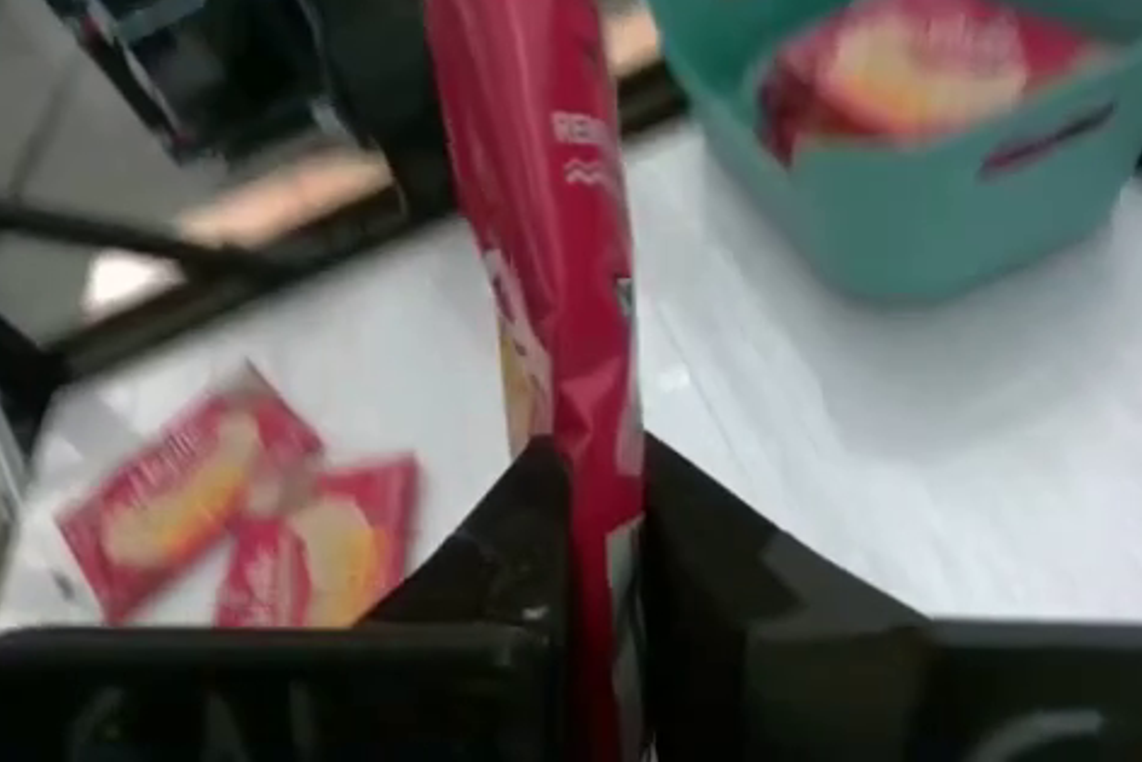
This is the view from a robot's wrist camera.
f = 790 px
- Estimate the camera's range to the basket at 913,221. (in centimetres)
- about 35cm
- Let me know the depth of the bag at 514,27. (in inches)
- about 4in
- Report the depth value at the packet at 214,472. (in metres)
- about 0.49m
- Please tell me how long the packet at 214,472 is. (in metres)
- about 0.15m
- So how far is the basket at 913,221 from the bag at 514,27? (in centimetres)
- about 32cm
